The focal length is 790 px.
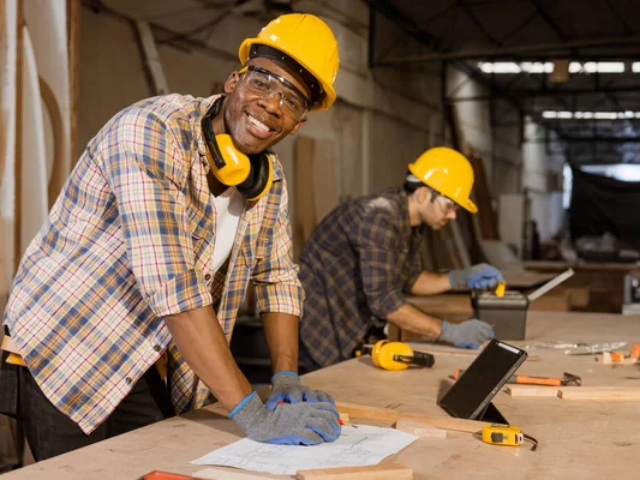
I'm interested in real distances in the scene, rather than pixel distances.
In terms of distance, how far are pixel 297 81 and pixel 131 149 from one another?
47 centimetres

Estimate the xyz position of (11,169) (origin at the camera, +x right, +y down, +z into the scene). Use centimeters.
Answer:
(-139, -32, 357)

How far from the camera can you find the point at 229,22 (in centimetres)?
695

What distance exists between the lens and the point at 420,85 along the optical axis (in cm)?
1225

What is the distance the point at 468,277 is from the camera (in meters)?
3.74

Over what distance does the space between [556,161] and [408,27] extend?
55.3 ft

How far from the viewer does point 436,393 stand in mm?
2286

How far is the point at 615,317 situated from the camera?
4.18m

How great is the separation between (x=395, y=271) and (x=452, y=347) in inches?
23.9

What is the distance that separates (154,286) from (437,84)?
1200cm

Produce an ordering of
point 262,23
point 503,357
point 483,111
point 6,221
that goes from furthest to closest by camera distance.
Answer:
1. point 483,111
2. point 262,23
3. point 6,221
4. point 503,357

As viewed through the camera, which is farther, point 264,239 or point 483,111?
point 483,111

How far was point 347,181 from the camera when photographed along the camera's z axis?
9384 millimetres

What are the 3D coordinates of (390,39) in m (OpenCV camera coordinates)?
(0.96, -2.72, 10.72)

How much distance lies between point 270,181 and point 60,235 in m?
0.53

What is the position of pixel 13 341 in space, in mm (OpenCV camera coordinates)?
(-731, 242, 1890)

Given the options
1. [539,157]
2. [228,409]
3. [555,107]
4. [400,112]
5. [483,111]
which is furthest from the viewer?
[539,157]

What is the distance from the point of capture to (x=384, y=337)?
12.1 feet

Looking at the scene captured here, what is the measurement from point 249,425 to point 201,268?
45cm

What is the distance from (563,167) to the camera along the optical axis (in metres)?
26.6

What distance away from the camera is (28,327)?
6.13 feet

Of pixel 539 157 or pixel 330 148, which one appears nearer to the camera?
pixel 330 148

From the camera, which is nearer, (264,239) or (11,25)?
(264,239)
